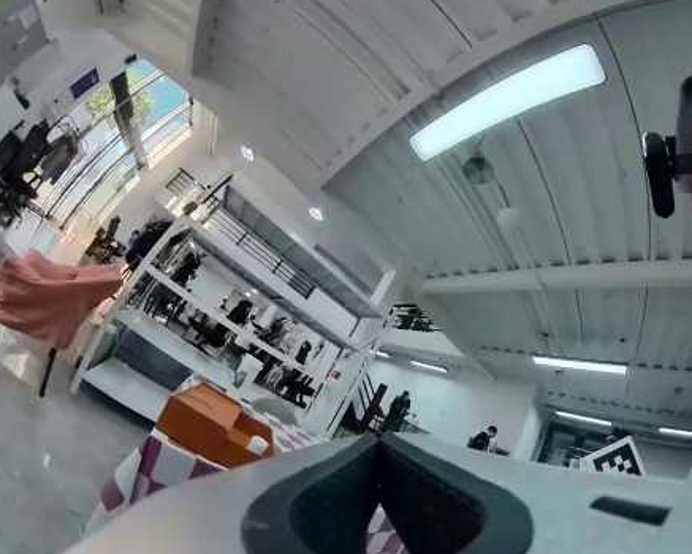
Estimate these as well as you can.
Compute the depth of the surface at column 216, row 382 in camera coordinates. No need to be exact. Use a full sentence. The distance from the camera to the surface at column 216, row 382 comes out to 5ft.
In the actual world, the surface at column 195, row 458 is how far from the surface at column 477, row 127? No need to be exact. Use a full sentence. The distance from the surface at column 195, row 458 to the surface at column 477, row 127 is 6ft.
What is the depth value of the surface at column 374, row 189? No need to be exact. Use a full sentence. From the viewpoint of this photo, the surface at column 374, row 189 is 8ft away.
